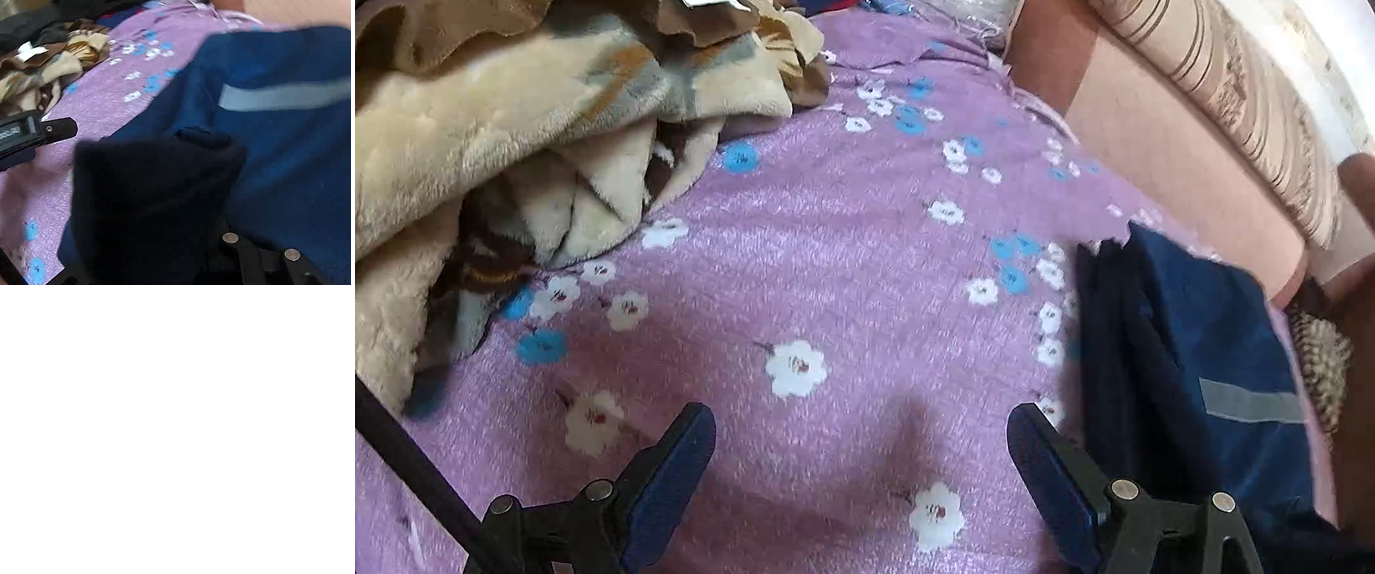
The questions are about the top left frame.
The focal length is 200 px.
Between the dark blue garment at (320, 156) and the spot at pixel (161, 114), how much farther out is the latter? Tell me briefly.
6.4 cm behind.
Guess how far the spot at pixel (238, 42) is from the lens. Tell me briefly.
19.0 cm from the camera.
What's the depth to the spot at pixel (204, 68)? Tell me briefly.
Roughly 17.9 cm from the viewpoint.
